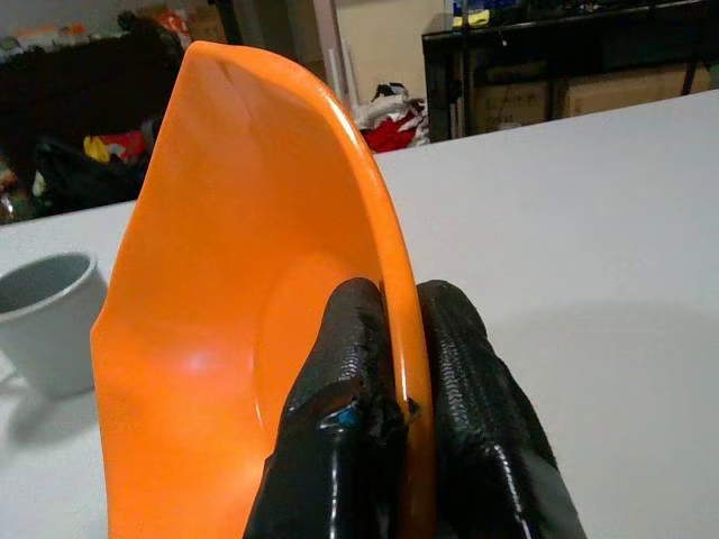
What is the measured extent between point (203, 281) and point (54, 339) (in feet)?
0.595

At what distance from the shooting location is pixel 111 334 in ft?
0.659

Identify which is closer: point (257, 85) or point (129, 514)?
point (257, 85)

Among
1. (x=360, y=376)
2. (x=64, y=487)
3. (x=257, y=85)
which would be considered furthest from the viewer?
(x=64, y=487)

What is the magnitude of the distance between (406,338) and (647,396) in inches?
9.55

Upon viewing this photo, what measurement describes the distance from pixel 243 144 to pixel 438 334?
96 millimetres

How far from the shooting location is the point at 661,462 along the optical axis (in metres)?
0.218

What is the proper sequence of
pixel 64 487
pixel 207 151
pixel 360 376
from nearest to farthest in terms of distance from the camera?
1. pixel 360 376
2. pixel 207 151
3. pixel 64 487

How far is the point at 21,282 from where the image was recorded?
344mm

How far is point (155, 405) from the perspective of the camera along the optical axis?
0.199m

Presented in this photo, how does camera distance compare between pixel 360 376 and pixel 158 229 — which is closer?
pixel 360 376

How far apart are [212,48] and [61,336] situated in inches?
10.69

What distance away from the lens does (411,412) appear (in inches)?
2.52

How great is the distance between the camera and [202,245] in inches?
7.26

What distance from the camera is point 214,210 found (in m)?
0.172

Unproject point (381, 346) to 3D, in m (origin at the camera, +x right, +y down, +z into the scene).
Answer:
(0.004, 0.012, 0.069)

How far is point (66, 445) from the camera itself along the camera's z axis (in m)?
0.290

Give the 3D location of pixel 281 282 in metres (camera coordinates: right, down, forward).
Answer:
(-0.028, 0.006, 0.175)

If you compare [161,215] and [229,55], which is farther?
[161,215]

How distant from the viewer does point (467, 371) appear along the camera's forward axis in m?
0.065

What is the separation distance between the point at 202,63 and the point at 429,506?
11.5 centimetres

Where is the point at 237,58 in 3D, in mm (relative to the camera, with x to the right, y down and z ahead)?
(-28, -49, 108)

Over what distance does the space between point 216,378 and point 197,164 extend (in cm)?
9.3
